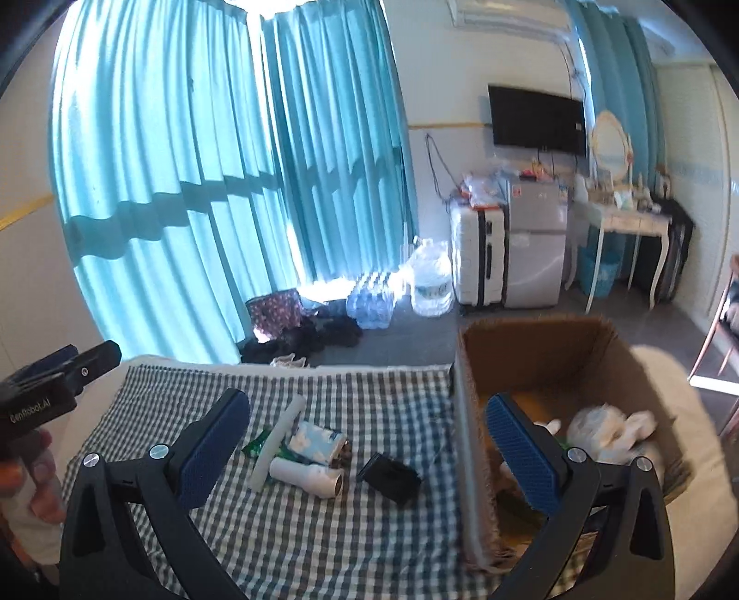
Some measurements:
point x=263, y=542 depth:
0.26m
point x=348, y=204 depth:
1.92m
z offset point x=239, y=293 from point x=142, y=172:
0.76m
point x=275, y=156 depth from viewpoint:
1.72m
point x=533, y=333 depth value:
0.33m
